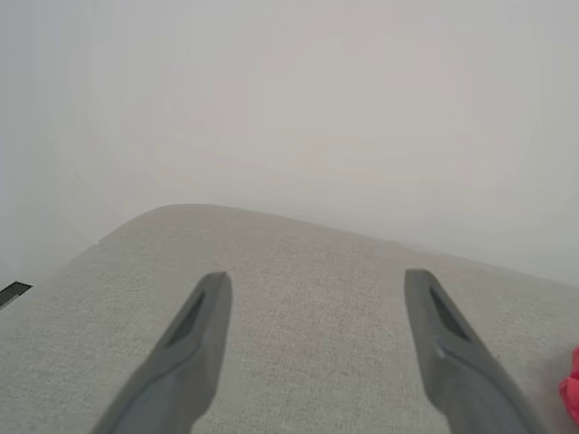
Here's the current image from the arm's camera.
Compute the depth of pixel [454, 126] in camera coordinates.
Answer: 51.0 centimetres
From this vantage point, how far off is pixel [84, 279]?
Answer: 37.4 centimetres
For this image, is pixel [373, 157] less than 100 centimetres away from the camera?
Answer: yes
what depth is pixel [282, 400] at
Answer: 26.3 centimetres
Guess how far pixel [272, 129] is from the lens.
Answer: 56.8 centimetres
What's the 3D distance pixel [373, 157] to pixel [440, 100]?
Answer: 10.7 centimetres
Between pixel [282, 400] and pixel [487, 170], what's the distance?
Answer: 40.1 centimetres
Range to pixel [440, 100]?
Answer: 50.1 centimetres
